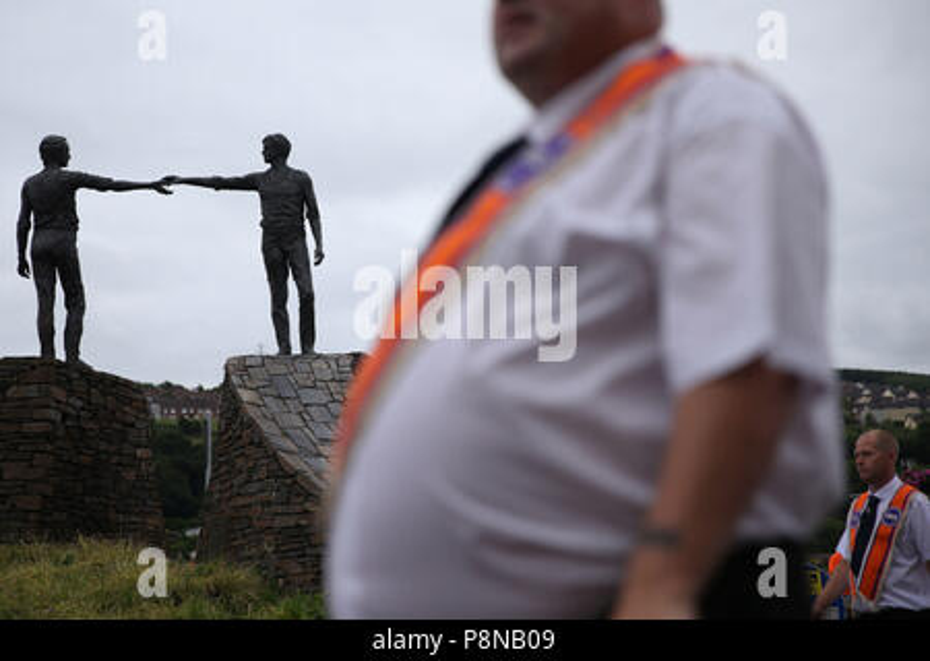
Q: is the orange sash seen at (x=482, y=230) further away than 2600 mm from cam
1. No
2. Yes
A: 1.
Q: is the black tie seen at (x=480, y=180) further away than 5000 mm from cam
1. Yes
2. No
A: 2.
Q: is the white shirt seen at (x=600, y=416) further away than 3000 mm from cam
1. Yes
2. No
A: 2.
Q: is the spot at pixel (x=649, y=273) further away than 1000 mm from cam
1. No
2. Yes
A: 2.
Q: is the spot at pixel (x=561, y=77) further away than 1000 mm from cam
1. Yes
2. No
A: 1.
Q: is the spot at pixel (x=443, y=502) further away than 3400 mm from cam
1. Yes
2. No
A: 2.
